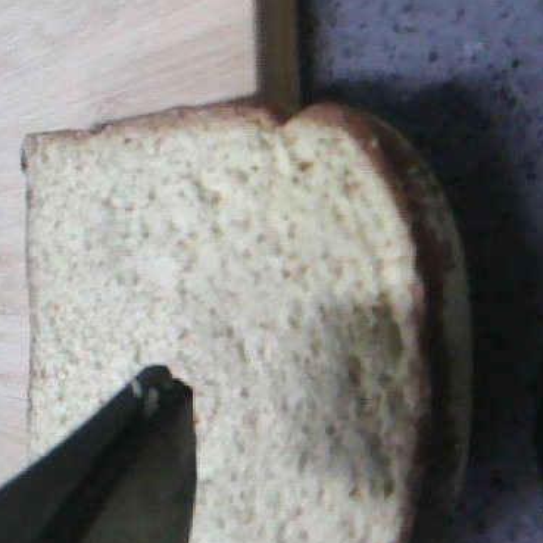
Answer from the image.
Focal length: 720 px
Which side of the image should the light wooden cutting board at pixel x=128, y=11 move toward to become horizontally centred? Right
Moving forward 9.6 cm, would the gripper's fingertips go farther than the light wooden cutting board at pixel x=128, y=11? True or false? False
